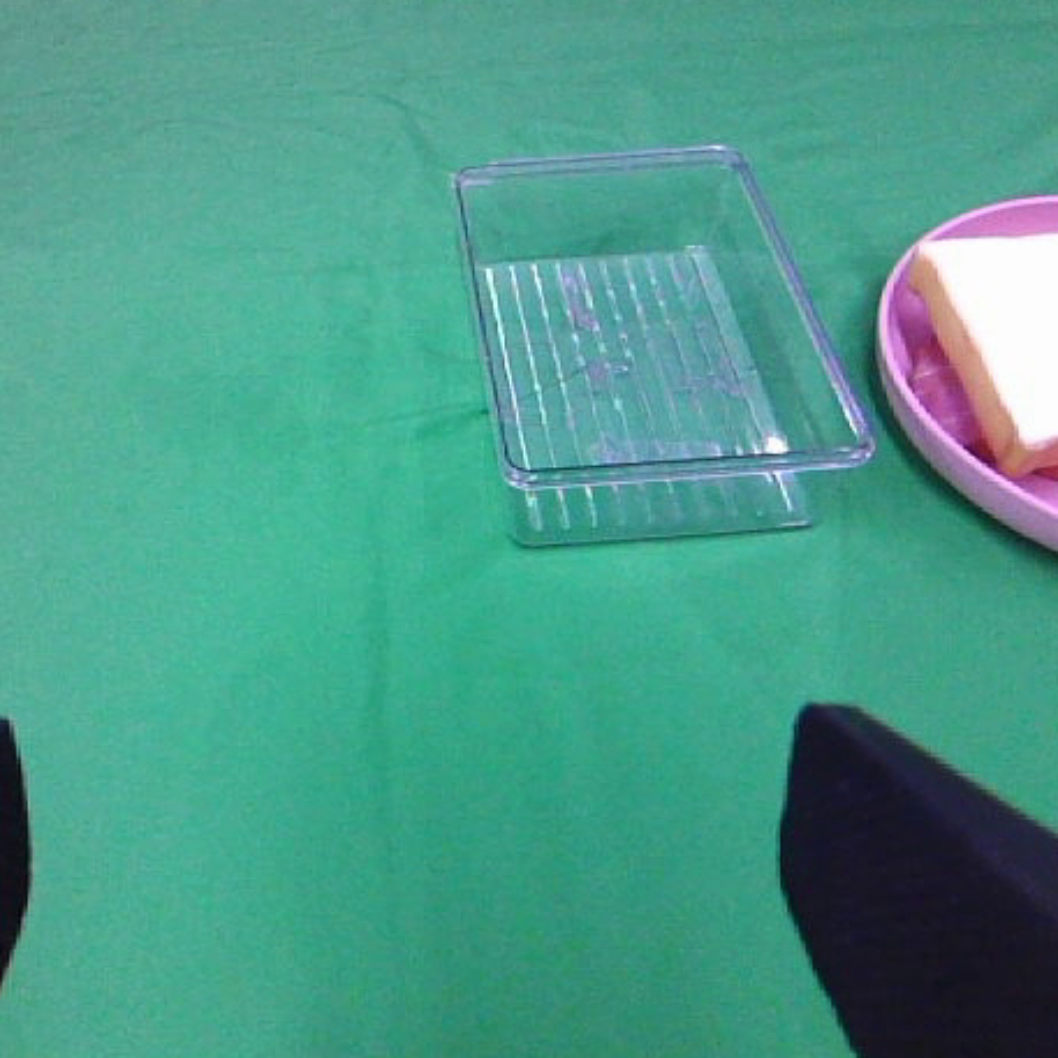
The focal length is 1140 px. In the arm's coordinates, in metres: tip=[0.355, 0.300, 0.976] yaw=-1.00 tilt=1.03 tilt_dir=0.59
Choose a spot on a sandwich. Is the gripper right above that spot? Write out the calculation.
Sandwich: pixel (1054, 334)
Going straight down, the gripper lands: below the picture
Offset right in the picture ≈ 0.257 m
Offset up in the picture ≈ 0.276 m
Picture right, in the arm's axes = (cos(yaw), sin(yaw)) = (cos(-1.00), sin(-1.00)) = (0.540, -0.841)
Picture up, in the arm's axes = (-sin(yaw), cos(yaw)) = (0.841, 0.540)
Move = offset right * picture right + offset up * picture up = 0.257 * (0.540, -0.841) + 0.276 * (0.841, 0.540) = (0.371, -0.067) m
New position = tip + move = (0.355, 0.300) + (0.371, -0.067) = (0.726, 0.233) m
Distance to move = sqrt(0.371^2 + (-0.067)^2) = 0.377 m
Lined up (within 0.02 m)? 0.377 >= 0.02, so no
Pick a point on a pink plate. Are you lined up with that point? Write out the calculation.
Pink plate: pixel (961, 461)
Going straight down, the gripper lands: below the picture
Offset right in the picture ≈ 0.212 m
Offset up in the picture ≈ 0.226 m
Picture right, in the arm's axes = (cos(yaw), sin(yaw)) = (cos(-1.00), sin(-1.00)) = (0.540, -0.841)
Picture up, in the arm's axes = (-sin(yaw), cos(yaw)) = (0.841, 0.540)
Move = offset right * picture right + offset up * picture up = 0.212 * (0.540, -0.841) + 0.226 * (0.841, 0.540) = (0.305, -0.056) m
New position = tip + move = (0.355, 0.300) + (0.305, -0.056) = (0.660, 0.244) m
Distance to move = sqrt(0.305^2 + (-0.056)^2) = 0.310 m
Lined up (within 0.02 m)? 0.310 >= 0.02, so no
